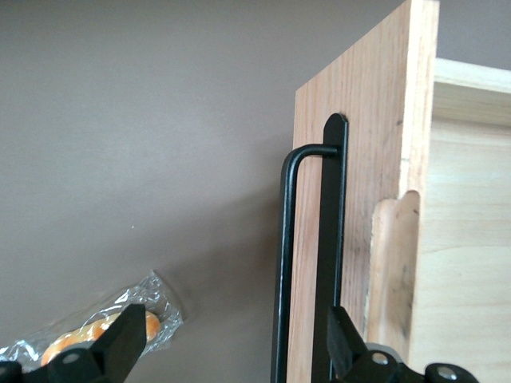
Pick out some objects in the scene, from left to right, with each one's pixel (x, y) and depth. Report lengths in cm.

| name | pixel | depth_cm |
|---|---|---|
| bread in plastic bag | [152, 292] | 39.5 |
| wooden cabinet | [426, 270] | 24.8 |

